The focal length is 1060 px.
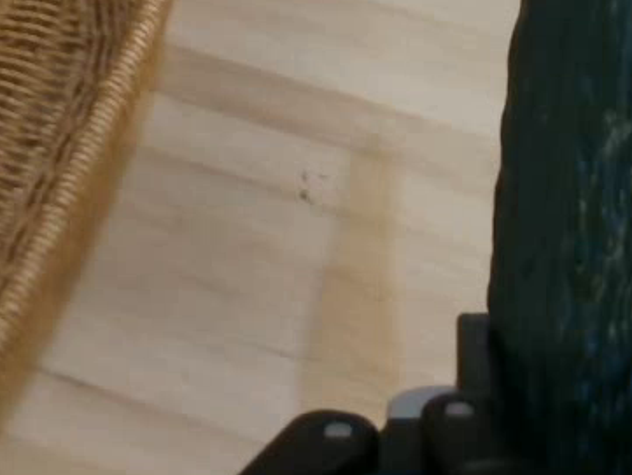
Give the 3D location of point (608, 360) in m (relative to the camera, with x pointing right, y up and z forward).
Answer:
(0.043, -0.018, 0.155)

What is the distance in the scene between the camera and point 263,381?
0.40 metres

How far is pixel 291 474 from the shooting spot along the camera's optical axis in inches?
4.93

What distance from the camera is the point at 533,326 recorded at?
0.523ft

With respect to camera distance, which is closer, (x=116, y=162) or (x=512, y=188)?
(x=512, y=188)

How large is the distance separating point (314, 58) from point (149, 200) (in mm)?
92

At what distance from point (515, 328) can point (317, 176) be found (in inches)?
10.64

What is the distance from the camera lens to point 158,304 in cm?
40.8

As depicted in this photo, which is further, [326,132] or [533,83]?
[326,132]

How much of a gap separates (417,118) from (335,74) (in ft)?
0.13

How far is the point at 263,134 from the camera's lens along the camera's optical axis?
0.43 meters

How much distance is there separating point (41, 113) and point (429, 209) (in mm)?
159

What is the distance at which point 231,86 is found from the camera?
17.47 inches

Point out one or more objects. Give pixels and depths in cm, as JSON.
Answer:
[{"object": "board", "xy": [344, 190], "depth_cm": 42.5}, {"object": "cucumber", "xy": [610, 153], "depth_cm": 15.1}]

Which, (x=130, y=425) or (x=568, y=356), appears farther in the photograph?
(x=130, y=425)

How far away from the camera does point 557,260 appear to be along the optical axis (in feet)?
0.51

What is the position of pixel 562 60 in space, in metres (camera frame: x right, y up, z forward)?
(0.036, 0.026, 0.154)

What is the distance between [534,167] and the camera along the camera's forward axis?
0.518 ft
